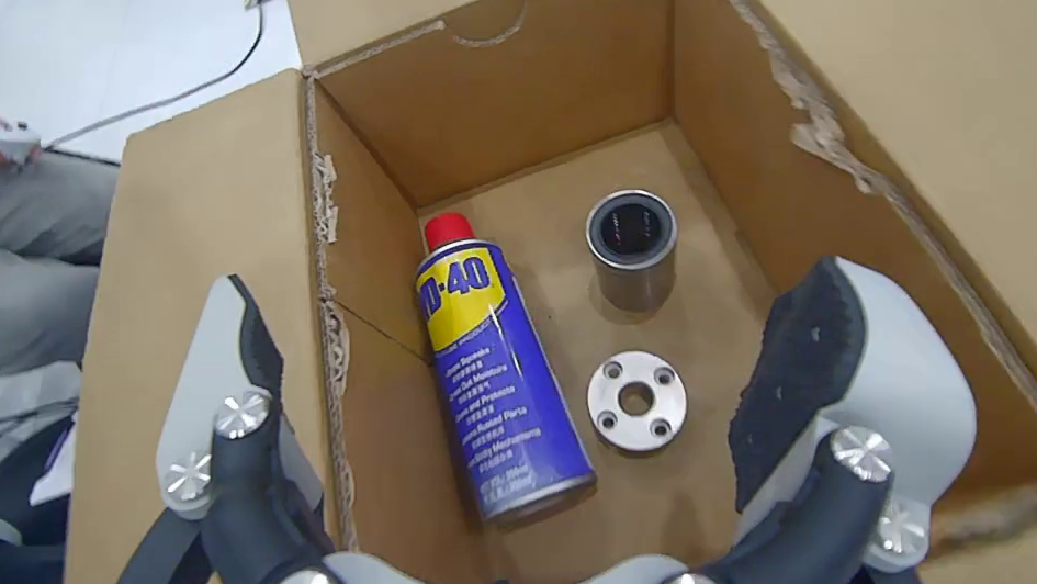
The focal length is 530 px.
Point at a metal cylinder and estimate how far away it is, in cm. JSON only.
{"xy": [631, 229], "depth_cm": 31.8}
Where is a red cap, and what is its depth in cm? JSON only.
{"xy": [450, 225], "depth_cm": 35.6}
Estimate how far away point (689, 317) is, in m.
0.335
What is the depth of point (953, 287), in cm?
16.9
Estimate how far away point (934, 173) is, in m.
0.180
